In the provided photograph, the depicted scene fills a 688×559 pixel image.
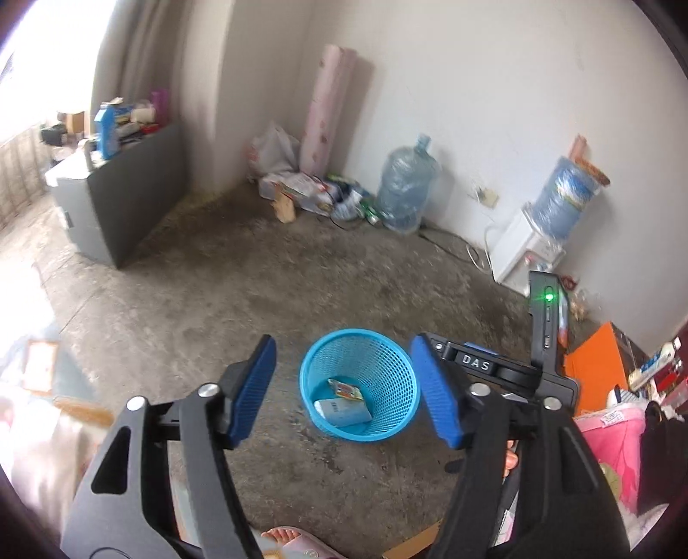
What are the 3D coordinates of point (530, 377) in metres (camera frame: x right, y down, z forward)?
(0.137, 0.076, 0.149)

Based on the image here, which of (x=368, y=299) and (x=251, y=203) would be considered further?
(x=251, y=203)

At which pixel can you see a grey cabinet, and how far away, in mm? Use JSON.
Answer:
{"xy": [125, 207], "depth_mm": 704}

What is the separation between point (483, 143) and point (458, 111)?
0.697 feet

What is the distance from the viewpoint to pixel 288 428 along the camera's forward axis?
0.59 m

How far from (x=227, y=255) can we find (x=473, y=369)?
38.00 inches

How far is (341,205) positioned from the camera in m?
1.24

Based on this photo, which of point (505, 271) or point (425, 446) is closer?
point (425, 446)

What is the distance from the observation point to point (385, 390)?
626 mm

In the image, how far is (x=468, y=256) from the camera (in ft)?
4.48

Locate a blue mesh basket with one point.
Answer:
[404, 413]

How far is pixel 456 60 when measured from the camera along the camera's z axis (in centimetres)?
89.7

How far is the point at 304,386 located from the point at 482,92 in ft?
4.72

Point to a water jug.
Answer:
(406, 189)

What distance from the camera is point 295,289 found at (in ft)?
3.01

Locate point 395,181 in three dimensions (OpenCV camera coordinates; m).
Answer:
(0.239, -0.442, 1.196)

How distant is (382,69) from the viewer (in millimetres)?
1059

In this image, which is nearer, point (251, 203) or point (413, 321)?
point (413, 321)

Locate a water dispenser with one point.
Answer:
[529, 250]

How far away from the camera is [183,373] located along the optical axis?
23.89 inches

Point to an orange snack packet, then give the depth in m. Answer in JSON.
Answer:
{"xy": [346, 389], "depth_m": 0.659}

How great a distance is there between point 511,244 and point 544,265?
219 mm

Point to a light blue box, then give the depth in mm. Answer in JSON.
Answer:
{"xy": [344, 411], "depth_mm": 582}
